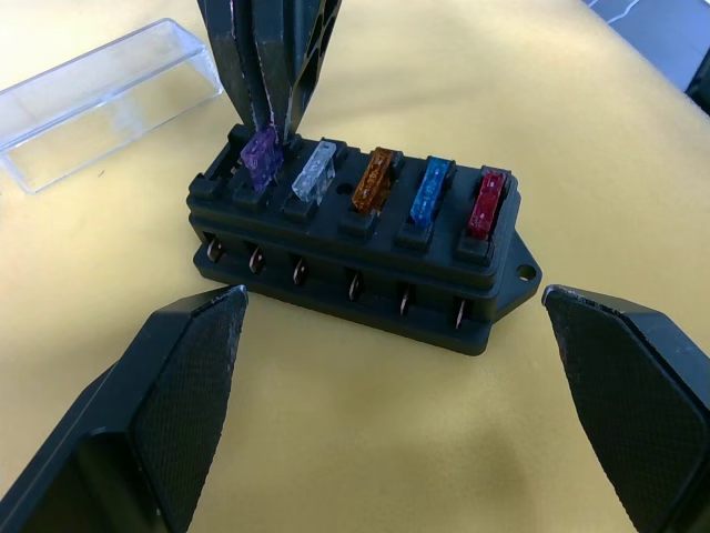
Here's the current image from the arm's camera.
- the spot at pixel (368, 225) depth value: 4.6 inches
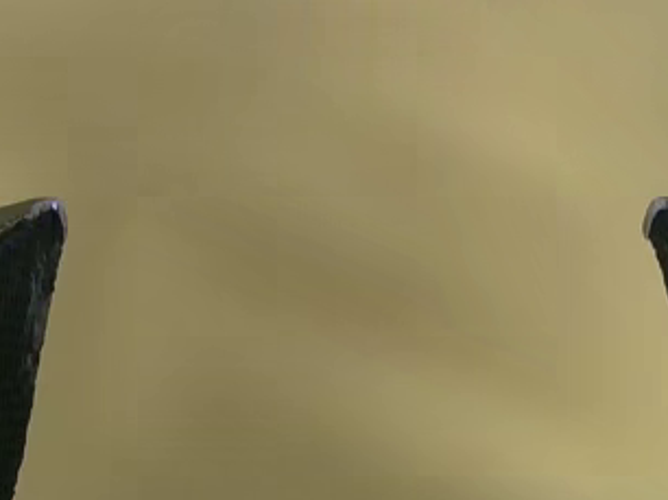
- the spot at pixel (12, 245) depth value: 3.3 inches
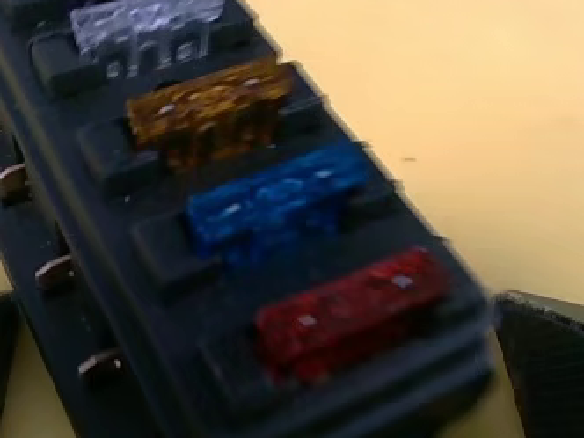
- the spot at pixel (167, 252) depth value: 3.0 inches
